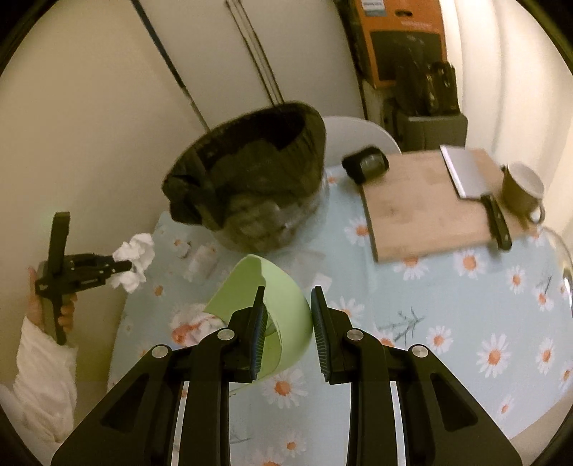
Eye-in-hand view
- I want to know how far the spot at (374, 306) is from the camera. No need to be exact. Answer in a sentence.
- The spot at (374, 306) has a depth from the camera of 11 in.
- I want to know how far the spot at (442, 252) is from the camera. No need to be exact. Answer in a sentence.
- The spot at (442, 252) has a depth from the camera of 11 in.
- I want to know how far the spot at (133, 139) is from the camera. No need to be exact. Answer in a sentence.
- The spot at (133, 139) has a depth from the camera of 22 in.
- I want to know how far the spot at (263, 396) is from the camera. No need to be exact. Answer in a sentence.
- The spot at (263, 396) has a depth from the camera of 10 in.
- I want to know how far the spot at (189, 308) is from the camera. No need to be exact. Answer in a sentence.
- The spot at (189, 308) has a depth from the camera of 15 in.
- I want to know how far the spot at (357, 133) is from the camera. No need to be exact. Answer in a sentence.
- The spot at (357, 133) has a depth from the camera of 19 in.
